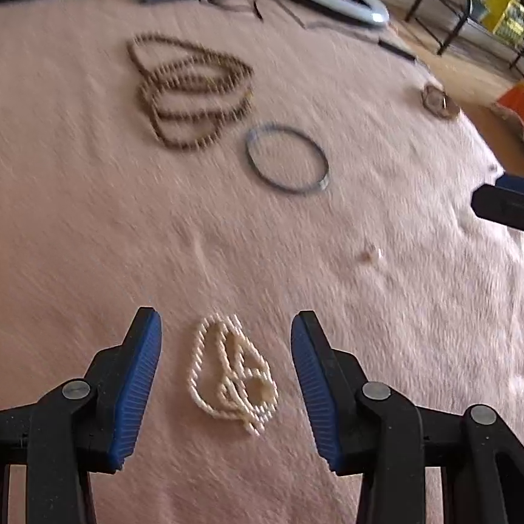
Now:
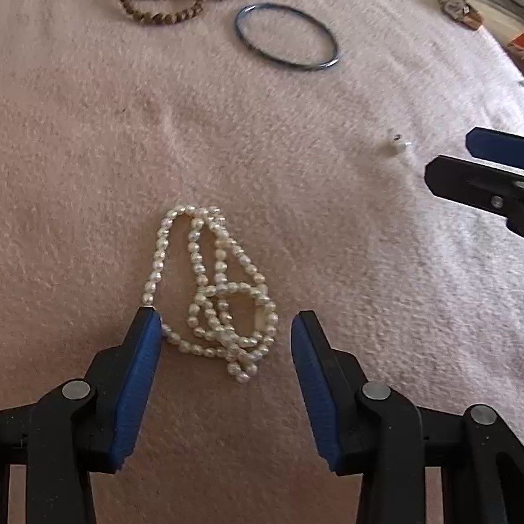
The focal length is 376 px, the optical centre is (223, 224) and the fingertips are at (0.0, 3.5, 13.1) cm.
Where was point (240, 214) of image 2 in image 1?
[252, 319]
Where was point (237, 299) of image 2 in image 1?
[251, 381]
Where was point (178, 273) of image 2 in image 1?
[210, 363]
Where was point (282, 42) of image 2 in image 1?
[284, 167]
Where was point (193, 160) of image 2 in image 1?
[218, 279]
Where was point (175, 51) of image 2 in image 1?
[199, 179]
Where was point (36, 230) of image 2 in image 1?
[104, 331]
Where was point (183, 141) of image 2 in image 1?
[210, 263]
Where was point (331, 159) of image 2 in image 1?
[318, 271]
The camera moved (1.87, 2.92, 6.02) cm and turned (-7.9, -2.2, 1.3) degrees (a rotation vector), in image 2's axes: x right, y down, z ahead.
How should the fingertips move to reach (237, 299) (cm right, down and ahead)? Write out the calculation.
Same point in image 1: (251, 381)
Lens distortion: small
Corrected for the turn = (251, 381) rotated by (7.9, 2.2, -1.3) degrees = (267, 323)
Disparity in x = 267 - 237 = 30 px
Pixels from centre = 267 - 223 = 44 px
Depth = (focal length * move right - pixels from centre * move ahead) / disparity = (376 * 1.87 - 44 * 6.02) / 30 = (703.12 - 264.88) / 30 = 438.24 / 30 = 14.6 cm
Right of the camera = (x - centre x) * depth / focal length = (237 - 223) * 14.6 / 376 = 0.5 cm
Down from the camera = (y - centre y) * depth / focal length = (299 - 224) * 14.6 / 376 = 2.9 cm
Offset = (right, down, depth) - fingertips = (0.5, 2.9, 14.6) - (0.0, 3.5, 13.1) = (0.5, -0.6, 1.5) cm
If I closed now, would that point be between the fingertips? no
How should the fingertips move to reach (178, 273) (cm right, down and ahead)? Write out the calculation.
Same point in image 1: (210, 363)
Lens distortion: small
Corrected for the turn = (210, 363) rotated by (7.9, 2.2, -1.3) degrees = (227, 307)
Disparity in x = 227 - 178 = 49 px
Pixels from centre = 227 - 223 = 4 px
Depth = (focal length * move right - pixels from centre * move ahead) / disparity = (376 * 1.87 - 4 * 6.02) / 49 = (703.12 - 24.08) / 49 = 679.04 / 49 = 13.9 cm
Right of the camera = (x - centre x) * depth / focal length = (178 - 223) * 13.9 / 376 = -1.7 cm
Down from the camera = (y - centre y) * depth / focal length = (273 - 224) * 13.9 / 376 = 1.8 cm
Offset = (right, down, depth) - fingertips = (-1.7, 1.8, 13.9) - (0.0, 3.5, 13.1) = (-1.7, -1.7, 0.8) cm
If I closed now, would that point be between the fingertips? maybe
